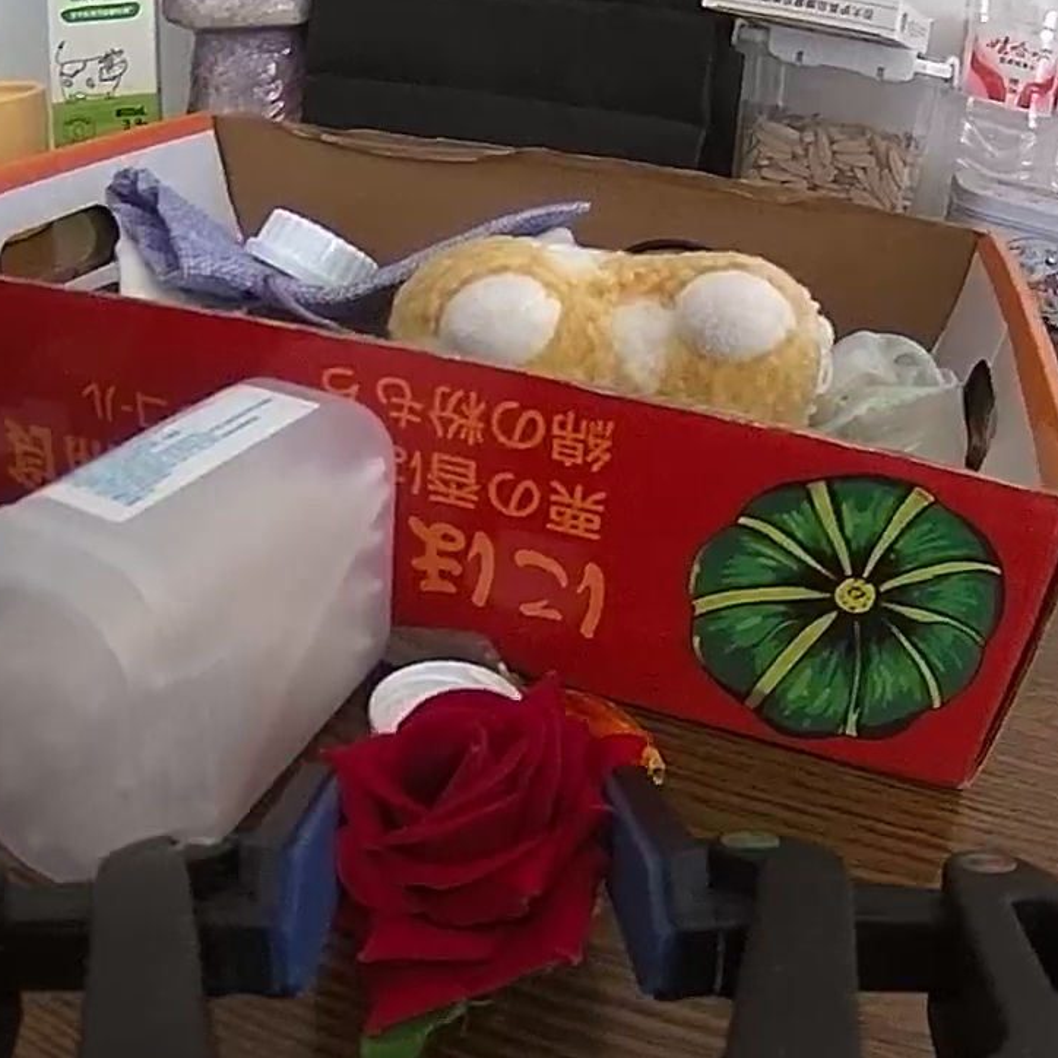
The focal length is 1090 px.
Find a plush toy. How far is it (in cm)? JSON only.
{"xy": [728, 333], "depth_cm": 22.0}
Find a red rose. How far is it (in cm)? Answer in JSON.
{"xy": [468, 855], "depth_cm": 12.8}
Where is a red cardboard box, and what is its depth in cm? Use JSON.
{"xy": [776, 585], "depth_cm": 19.8}
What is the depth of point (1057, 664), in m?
0.250
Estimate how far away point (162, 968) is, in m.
0.071
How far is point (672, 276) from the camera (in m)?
0.233
